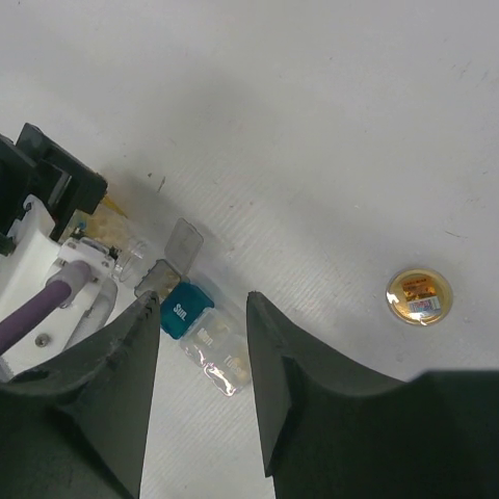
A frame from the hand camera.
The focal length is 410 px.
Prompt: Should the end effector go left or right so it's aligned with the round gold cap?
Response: Right.

